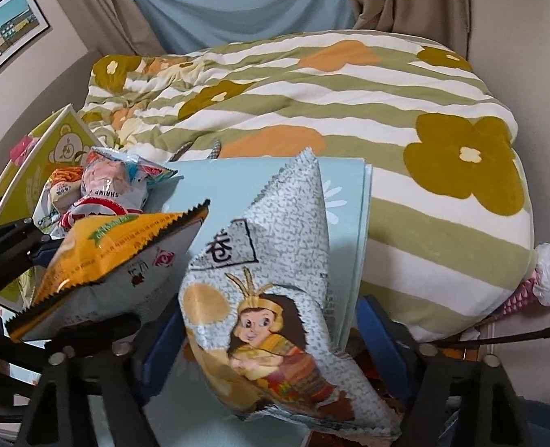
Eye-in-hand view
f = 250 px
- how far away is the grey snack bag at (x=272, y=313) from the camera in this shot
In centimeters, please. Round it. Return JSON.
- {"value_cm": 8}
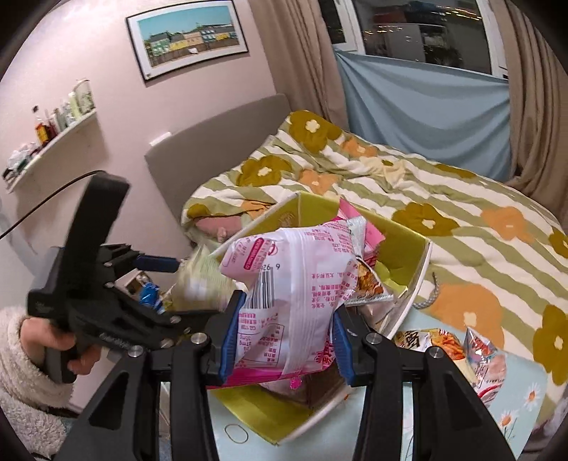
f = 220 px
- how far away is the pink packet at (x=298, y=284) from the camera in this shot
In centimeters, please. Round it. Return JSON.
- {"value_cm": 9}
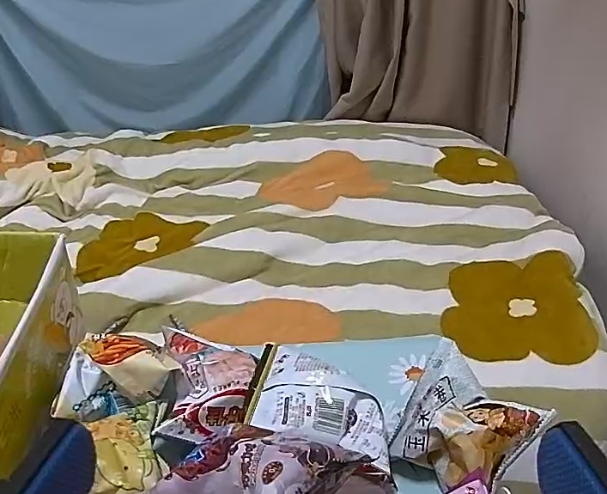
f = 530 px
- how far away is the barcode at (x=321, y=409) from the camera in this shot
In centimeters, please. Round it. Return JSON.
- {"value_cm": 38}
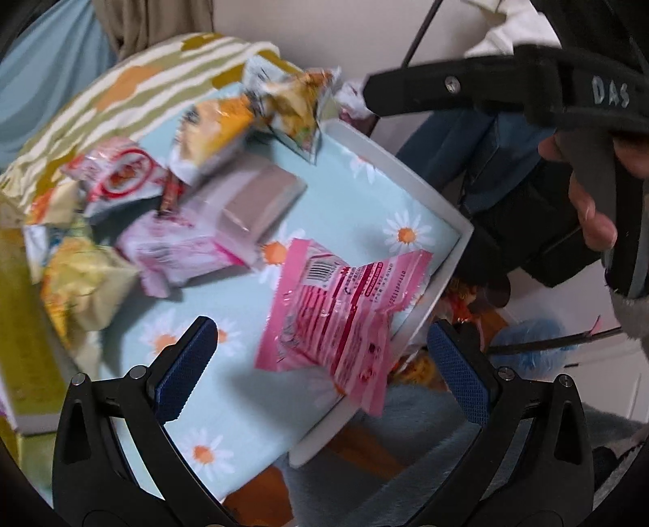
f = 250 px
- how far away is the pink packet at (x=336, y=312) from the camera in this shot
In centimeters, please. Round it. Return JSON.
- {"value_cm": 15}
